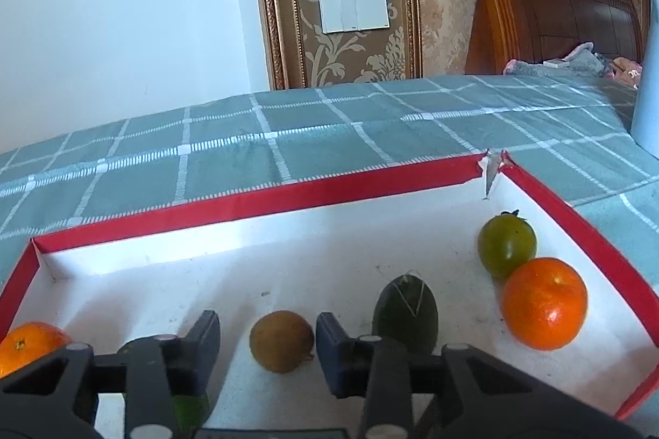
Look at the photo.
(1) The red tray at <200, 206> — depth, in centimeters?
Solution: 23.5
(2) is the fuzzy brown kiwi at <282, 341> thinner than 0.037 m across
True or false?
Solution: True
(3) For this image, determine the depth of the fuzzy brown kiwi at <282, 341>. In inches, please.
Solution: 6.1
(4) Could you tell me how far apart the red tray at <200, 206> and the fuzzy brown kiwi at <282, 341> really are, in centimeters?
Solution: 10.8
